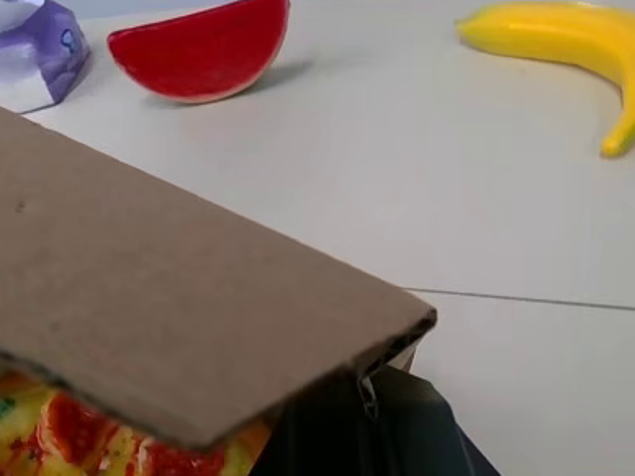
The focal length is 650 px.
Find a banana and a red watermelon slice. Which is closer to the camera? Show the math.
Banana: pixel (609, 41), depth: about 38.6 cm
Red watermelon slice: pixel (249, 31), depth: about 47.7 cm
Comparison: 38.6 < 47.7
Closer: banana
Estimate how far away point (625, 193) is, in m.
0.324
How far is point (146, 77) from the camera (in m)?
0.503
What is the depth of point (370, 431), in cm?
7.4
